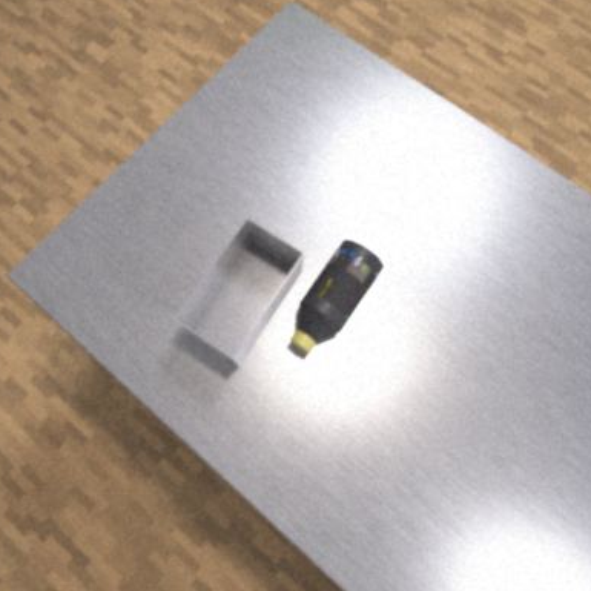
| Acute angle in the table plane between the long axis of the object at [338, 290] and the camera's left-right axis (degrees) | 55 |
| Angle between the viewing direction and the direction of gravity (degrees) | 14 |
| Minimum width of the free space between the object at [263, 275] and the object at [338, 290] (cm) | 2.0 |
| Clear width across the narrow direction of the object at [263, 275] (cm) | 7.6 |
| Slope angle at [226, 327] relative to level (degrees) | 0 |
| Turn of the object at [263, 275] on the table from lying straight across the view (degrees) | 57 |
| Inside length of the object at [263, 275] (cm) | 13.9 |
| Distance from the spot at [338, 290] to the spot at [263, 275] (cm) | 11.3 |
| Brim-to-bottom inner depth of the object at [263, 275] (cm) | 8.0 |
